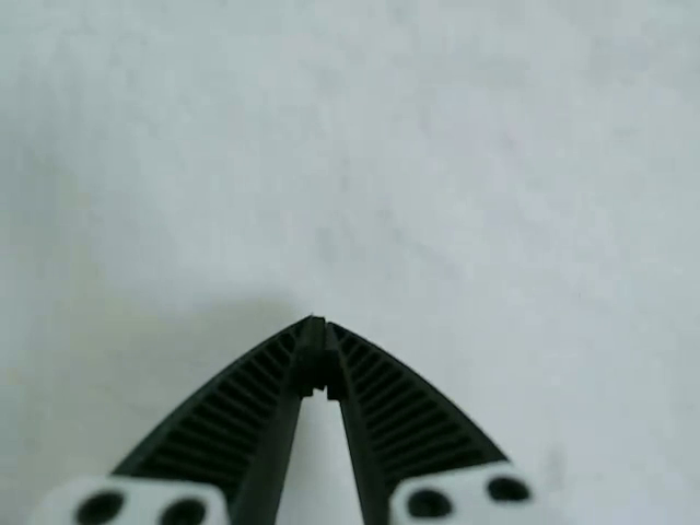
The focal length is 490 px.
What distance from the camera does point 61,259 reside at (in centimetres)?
15.3

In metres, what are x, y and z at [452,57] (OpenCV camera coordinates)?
(0.031, -0.062, 0.152)

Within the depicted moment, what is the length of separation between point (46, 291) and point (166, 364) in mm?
45

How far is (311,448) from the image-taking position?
140 mm

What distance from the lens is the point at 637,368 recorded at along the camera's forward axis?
13.7 centimetres

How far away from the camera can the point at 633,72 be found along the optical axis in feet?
0.484

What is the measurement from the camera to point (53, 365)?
14.9 cm

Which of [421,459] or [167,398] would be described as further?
[167,398]

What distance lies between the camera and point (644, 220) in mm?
141

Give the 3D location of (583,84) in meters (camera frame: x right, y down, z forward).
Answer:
(0.069, -0.052, 0.148)

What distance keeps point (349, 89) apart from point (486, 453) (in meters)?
0.113

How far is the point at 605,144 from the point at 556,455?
89mm

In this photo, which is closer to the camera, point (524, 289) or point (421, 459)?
point (421, 459)

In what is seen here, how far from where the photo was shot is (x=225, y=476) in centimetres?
8.0

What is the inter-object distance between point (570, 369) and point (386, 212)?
68 mm

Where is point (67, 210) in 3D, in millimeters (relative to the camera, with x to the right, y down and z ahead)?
(-89, -16, 155)

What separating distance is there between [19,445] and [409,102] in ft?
0.510

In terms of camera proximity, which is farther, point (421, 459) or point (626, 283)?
point (626, 283)

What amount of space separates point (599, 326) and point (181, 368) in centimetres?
12.1

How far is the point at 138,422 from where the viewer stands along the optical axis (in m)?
0.145

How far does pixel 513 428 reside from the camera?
0.136 meters
